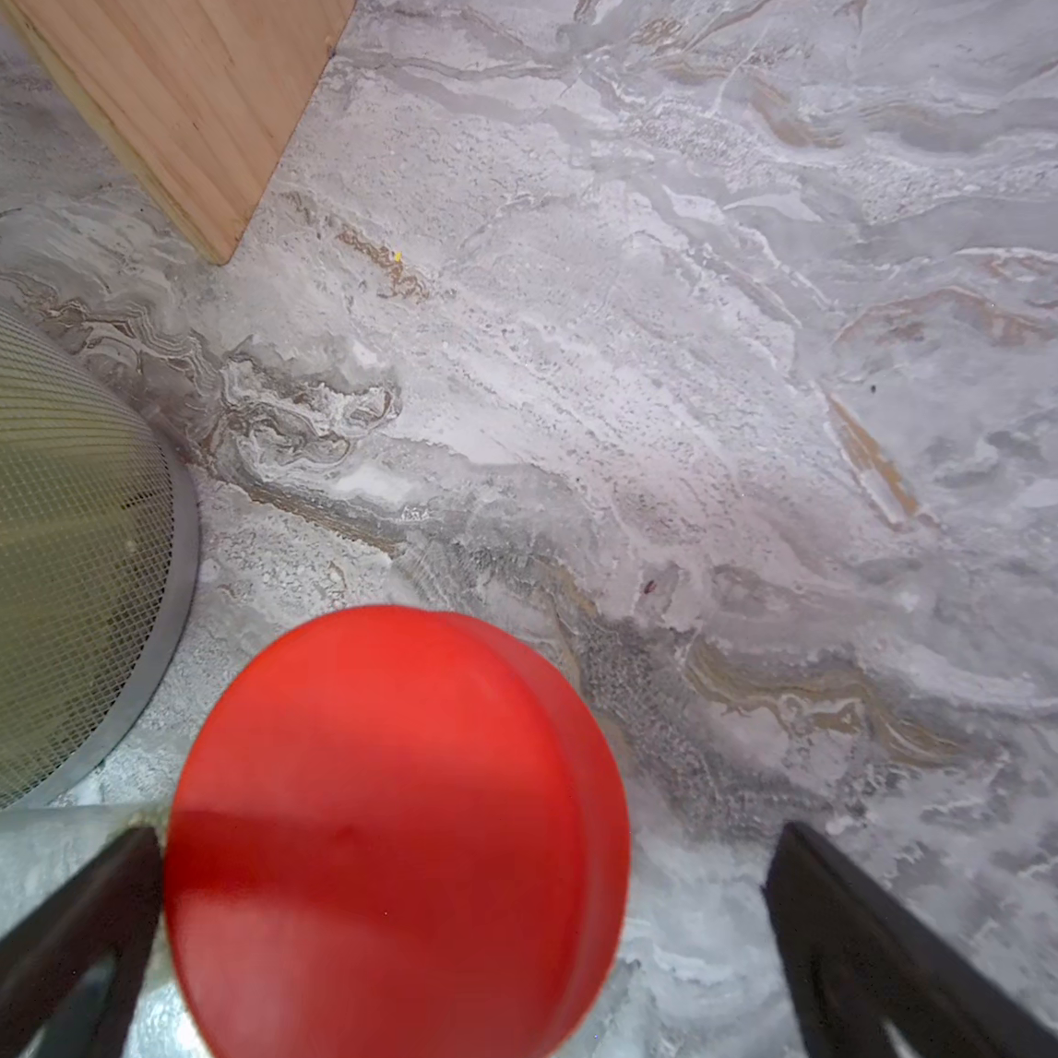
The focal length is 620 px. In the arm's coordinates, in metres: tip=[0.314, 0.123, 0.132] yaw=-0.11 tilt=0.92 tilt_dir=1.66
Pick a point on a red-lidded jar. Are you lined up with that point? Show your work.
Red-lidded jar: at (374, 731)
Spot straight below the gripper: (460, 862)
Gap right in the picture ≈ -0.010 m
Gap up in the picture ≈ 0.016 m
Picture right, in the arm's axes = (cos(yaw), sin(yaw)) = (cos(-0.11), sin(-0.11)) = (0.994, -0.110)
Picture up, in the arm's axes = (-sin(yaw), cos(yaw)) = (0.110, 0.994)
Move = gap right × picture right + gap up × picture up = -0.010 × (0.994, -0.110) + 0.016 × (0.110, 0.994) = (-0.008, 0.017) m
Goal = tip + move = (0.314, 0.123) + (-0.008, 0.017) = (0.306, 0.140) m
Length of the move = √((-0.008)² + 0.017²) = 0.019 m
Lined up (within 0.02 m)? 0.019 < 0.02, so yes
